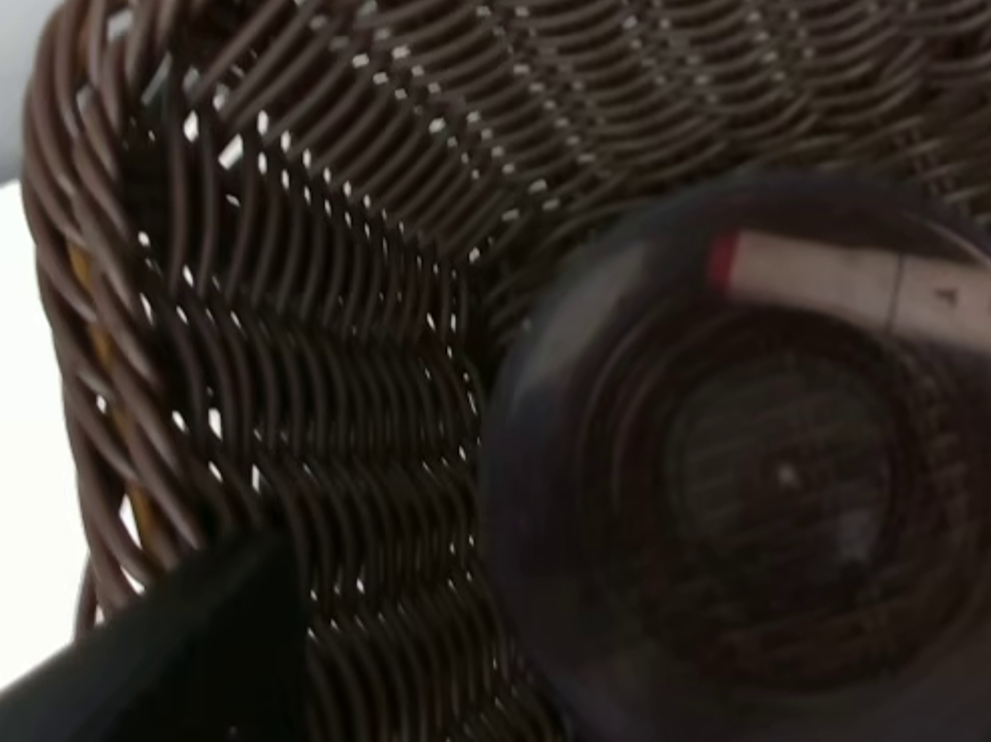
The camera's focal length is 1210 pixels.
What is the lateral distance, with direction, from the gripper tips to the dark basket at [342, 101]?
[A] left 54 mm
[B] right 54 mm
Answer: A
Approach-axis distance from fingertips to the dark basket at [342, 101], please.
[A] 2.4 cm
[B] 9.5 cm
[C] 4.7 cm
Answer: B
